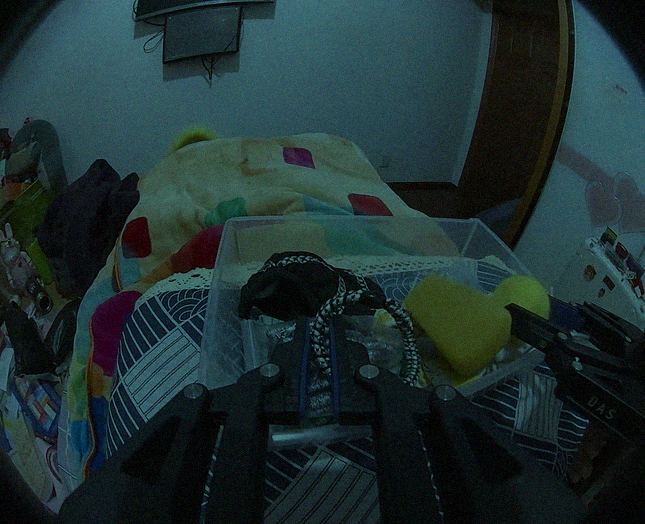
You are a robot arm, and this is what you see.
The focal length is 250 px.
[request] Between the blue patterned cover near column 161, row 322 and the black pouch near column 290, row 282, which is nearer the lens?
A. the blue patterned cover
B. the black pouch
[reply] B
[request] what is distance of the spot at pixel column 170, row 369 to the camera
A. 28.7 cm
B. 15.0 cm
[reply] B
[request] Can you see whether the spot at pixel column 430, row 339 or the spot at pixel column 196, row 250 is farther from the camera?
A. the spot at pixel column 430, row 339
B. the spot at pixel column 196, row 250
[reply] B
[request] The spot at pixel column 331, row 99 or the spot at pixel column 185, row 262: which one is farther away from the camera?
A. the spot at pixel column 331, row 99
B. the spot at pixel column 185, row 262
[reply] A
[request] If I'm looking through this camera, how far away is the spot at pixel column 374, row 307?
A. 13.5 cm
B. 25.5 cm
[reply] A
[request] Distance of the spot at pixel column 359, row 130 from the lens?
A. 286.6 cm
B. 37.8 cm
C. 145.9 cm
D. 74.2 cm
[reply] C
